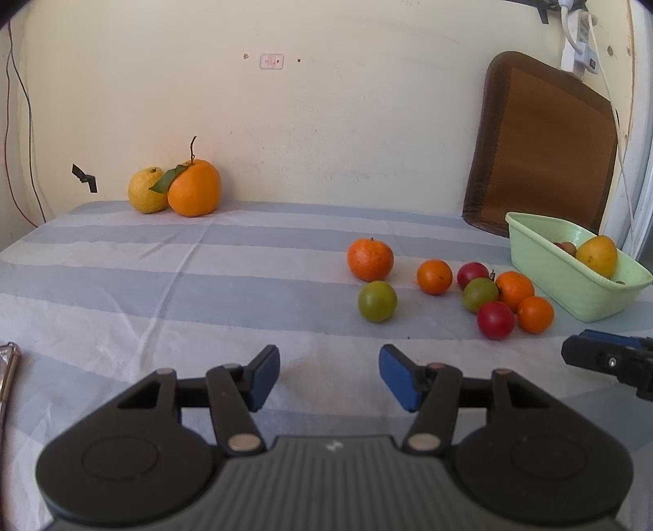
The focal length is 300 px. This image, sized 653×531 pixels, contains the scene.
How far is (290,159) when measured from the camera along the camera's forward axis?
0.433 m

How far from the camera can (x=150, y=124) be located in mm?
377

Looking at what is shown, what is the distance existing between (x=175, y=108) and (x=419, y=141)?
15.19 inches

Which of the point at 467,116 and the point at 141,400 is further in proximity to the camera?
the point at 467,116

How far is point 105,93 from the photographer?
1.078ft

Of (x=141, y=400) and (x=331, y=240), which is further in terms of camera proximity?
(x=331, y=240)

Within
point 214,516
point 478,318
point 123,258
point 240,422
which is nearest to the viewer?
point 214,516

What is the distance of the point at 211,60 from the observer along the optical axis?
334 mm

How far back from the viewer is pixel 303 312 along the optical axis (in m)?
0.216

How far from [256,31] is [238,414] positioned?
1.546 feet

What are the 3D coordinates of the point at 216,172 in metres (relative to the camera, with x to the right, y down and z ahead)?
(-0.163, -0.149, 0.378)

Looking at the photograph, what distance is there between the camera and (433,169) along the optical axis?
1.466 feet

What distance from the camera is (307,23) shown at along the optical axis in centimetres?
31.5

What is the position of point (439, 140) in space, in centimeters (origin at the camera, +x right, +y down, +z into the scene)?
(16.5, -21.9, 42.0)

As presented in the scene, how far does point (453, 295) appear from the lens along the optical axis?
0.248m

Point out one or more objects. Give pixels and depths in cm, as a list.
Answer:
- large orange (194, 188): 35.3 cm
- tangerine (370, 260): 24.3 cm
- green fruit (377, 301): 20.3 cm
- red fruit (495, 320): 19.0 cm
- yellow fruit (144, 190): 34.9 cm

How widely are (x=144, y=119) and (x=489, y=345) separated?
1.799 ft

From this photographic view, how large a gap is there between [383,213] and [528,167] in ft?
0.915
